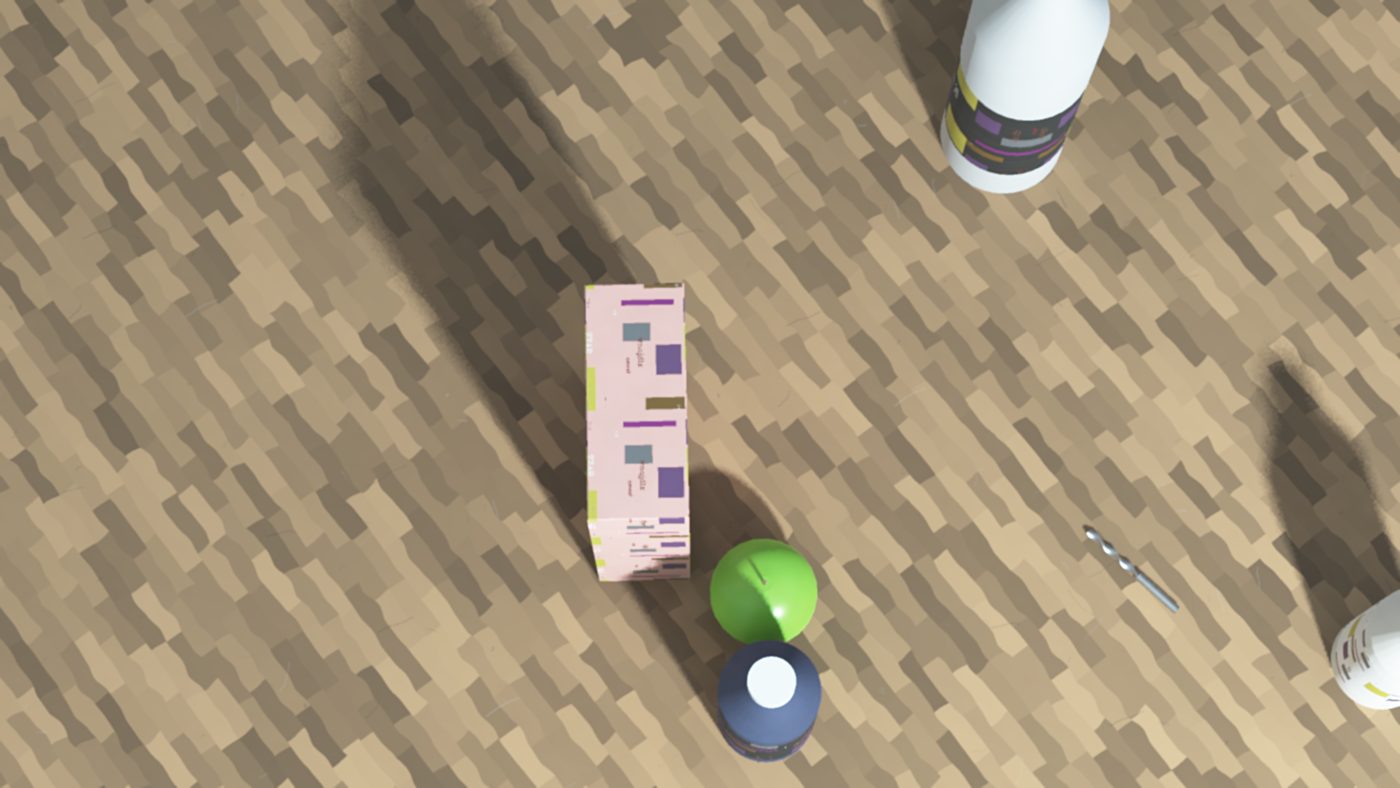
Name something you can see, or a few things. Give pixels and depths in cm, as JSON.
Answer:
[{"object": "box", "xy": [637, 431], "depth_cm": 168.4}, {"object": "bottle", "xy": [768, 700], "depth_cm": 170.0}]

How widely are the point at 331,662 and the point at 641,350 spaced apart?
34.8cm

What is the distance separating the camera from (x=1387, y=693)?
5.901 ft

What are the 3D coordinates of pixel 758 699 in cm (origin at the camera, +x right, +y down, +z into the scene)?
(3.7, 19.1, 170.0)

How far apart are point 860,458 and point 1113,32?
369mm

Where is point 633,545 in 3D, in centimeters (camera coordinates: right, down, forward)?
(-4.3, 9.8, 175.4)

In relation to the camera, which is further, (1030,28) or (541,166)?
(541,166)

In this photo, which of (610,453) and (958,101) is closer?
(610,453)

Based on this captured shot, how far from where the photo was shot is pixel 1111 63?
1.97 meters

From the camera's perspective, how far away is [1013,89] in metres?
1.75

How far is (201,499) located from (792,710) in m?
0.46

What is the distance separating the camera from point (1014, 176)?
6.276ft

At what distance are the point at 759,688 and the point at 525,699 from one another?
0.23m

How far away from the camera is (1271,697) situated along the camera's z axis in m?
1.86

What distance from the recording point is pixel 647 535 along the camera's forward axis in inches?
67.81

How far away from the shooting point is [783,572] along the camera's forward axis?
5.961ft

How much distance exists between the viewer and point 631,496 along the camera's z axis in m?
1.67

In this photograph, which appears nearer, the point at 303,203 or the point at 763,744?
the point at 763,744
